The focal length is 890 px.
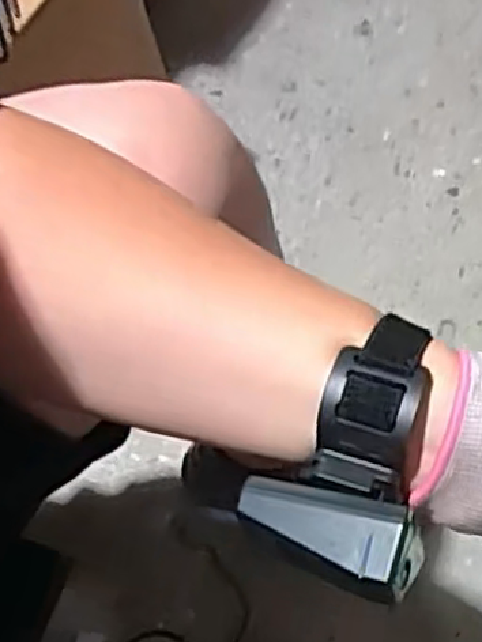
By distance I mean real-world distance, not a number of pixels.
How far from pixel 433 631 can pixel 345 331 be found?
0.62m

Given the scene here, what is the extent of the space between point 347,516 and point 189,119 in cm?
23.8

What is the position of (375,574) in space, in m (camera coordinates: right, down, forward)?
(0.047, 0.090, 0.302)

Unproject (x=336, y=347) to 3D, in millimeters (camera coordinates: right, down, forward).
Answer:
(37, 11, 334)

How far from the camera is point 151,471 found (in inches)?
36.94

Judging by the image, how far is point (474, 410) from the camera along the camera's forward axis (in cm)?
31.6

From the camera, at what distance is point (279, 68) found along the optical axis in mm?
1096

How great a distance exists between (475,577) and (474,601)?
0.03 m

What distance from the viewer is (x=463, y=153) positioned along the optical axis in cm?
104.1

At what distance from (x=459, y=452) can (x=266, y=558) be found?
62.6 cm

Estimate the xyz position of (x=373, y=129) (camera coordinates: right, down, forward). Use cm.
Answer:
(15.5, -21.4, 105.1)

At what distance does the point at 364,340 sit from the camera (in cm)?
33.4

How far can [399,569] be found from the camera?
0.31m

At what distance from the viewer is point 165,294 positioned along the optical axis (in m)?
0.34

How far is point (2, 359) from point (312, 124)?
72.9 cm

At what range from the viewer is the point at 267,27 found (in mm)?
1118

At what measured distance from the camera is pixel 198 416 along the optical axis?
34.7 cm
